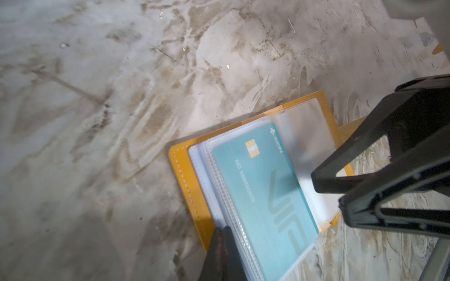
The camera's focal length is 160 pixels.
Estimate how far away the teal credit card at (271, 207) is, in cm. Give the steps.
Real size ≈ 8.7 cm
Edge pixels: (242, 135), (294, 262)
Size in the image = √((294 − 242)² + (262 − 135)²) = 137 px
Distance from the camera = focal length × real size ÷ size in the image = 160 × 8.7 ÷ 137 = 10.2 cm
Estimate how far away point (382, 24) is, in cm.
29.8
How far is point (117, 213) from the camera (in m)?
0.08
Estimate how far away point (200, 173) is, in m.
0.10
